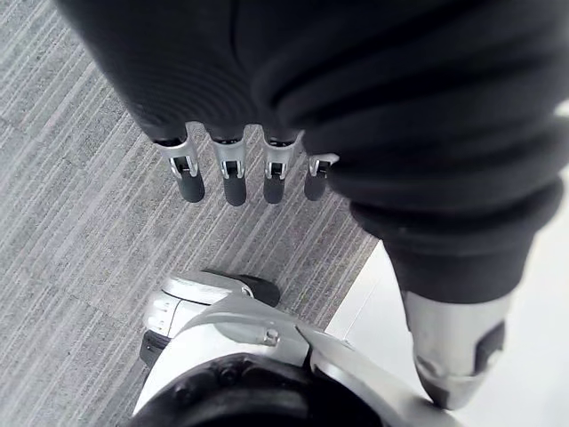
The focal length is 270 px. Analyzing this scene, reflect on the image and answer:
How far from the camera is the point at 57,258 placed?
0.531m

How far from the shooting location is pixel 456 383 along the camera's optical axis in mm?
94

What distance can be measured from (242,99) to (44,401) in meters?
0.834

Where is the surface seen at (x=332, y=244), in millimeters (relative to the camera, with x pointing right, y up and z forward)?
(91, -51, 608)

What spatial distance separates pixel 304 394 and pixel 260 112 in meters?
0.110

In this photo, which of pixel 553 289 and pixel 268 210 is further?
pixel 268 210

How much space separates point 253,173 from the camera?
58.0 centimetres

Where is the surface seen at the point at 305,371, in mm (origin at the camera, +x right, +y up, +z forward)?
(6, -68, 123)

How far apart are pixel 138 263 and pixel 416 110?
0.610 meters

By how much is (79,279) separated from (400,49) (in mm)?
678

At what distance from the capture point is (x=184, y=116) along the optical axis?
84 mm

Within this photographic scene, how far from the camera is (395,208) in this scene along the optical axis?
0.069 m

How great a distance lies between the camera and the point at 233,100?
2.88 inches

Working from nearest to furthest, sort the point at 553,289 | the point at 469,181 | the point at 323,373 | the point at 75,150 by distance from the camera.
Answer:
1. the point at 469,181
2. the point at 323,373
3. the point at 553,289
4. the point at 75,150

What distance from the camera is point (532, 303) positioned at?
0.275 meters

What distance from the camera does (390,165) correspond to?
6.4 centimetres

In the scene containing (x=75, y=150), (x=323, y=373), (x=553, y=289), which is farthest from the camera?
(x=75, y=150)

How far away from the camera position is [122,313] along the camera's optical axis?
555mm

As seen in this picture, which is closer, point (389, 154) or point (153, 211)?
point (389, 154)

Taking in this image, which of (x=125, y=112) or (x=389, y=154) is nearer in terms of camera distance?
(x=389, y=154)

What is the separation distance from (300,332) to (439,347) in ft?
0.248

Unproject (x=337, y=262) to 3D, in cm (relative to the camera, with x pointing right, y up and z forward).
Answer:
(10.1, -9.4, 61.0)

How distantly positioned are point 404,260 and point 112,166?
620mm
